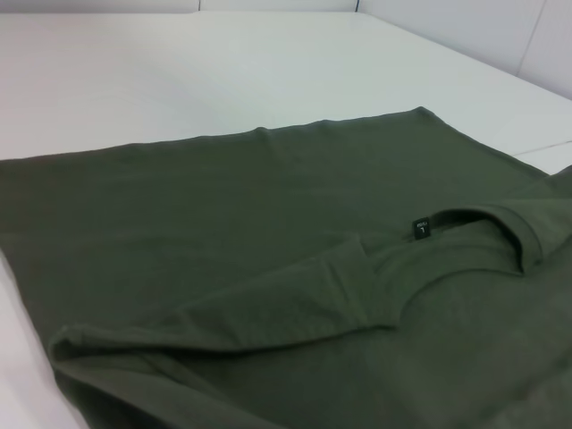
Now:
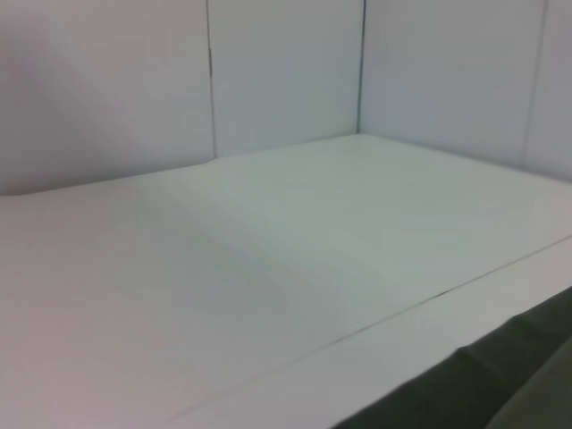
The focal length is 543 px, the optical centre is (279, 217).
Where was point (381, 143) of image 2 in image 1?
[378, 27]
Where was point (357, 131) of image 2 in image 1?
[356, 10]
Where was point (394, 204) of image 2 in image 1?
[383, 88]
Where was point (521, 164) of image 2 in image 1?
[517, 72]
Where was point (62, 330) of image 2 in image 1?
[13, 151]
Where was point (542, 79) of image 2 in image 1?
out of view
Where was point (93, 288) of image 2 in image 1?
[51, 116]
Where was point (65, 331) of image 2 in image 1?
[16, 153]
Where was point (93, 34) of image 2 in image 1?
out of view
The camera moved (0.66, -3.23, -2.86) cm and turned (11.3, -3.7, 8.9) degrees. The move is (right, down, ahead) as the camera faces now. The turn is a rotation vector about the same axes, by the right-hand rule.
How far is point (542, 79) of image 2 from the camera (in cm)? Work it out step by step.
Match in image 1: out of view, so can't triangulate
Depth ≈ 88.1 cm
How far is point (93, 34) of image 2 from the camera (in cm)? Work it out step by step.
Match in image 1: out of view, so can't triangulate
Depth ≈ 77.6 cm
